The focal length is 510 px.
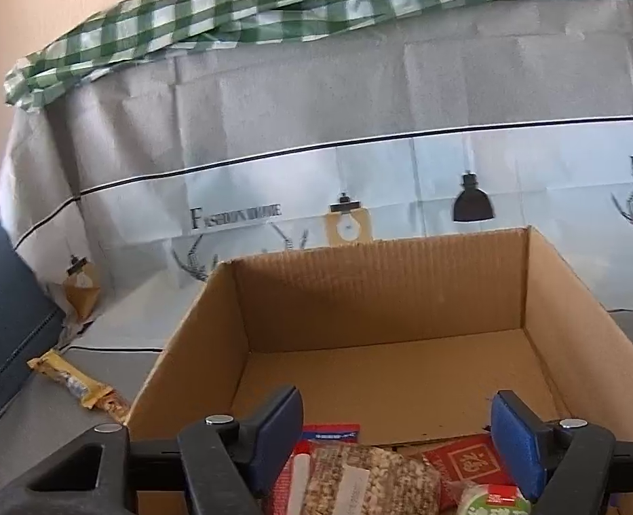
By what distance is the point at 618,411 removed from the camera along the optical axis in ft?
0.793

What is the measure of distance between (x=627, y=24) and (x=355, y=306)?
1.863ft

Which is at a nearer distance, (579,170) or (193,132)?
(579,170)

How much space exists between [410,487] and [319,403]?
0.146m

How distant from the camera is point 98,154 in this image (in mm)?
690

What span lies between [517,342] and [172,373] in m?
0.295

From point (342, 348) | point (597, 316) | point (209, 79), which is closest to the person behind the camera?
point (597, 316)

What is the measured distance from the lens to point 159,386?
1.000 feet

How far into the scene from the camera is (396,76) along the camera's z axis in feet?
2.098

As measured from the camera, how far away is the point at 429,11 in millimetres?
617

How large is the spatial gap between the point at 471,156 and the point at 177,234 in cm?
41.8

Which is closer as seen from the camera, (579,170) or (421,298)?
(421,298)

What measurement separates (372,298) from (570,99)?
1.364ft

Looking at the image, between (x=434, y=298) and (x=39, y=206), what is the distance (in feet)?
1.816

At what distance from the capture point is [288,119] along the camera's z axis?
66.8 centimetres

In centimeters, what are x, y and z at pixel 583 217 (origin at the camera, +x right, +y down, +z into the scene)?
(35.7, -5.8, 61.4)

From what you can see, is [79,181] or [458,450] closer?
[458,450]

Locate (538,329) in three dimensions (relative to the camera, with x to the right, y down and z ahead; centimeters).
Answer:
(19.1, 6.2, 40.5)

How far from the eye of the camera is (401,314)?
454mm

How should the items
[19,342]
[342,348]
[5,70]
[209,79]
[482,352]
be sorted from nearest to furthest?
[482,352] < [342,348] < [19,342] < [209,79] < [5,70]

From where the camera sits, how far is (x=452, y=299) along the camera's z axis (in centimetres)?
44.2

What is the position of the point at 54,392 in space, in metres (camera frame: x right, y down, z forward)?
(-0.315, 0.152, 0.527)

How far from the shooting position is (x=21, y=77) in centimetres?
64.7
